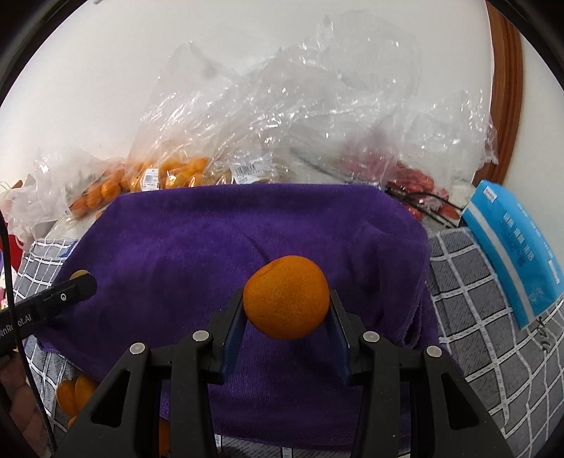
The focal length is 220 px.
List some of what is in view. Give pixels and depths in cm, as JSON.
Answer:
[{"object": "larger bright orange mandarin", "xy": [286, 302], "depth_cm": 9.0}]

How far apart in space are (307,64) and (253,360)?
0.758 ft

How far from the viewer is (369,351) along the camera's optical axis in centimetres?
6.9

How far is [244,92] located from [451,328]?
1.132ft

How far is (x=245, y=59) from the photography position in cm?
24.3

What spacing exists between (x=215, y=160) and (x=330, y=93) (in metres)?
0.164

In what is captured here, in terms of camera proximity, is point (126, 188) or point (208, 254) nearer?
point (208, 254)

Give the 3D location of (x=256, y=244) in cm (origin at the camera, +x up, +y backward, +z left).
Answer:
(-0.4, -19.6, 2.7)

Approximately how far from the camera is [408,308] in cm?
10.8

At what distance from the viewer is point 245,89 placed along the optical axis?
0.777 feet

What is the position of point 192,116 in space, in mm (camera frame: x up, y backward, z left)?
(176, -252, 133)

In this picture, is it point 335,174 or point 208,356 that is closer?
point 208,356

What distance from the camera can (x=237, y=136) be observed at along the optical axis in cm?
24.3

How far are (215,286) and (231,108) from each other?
0.229m

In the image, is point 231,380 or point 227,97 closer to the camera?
point 231,380

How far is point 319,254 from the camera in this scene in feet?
0.608

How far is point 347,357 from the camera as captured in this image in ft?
0.226

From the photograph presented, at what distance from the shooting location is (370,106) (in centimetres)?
15.8
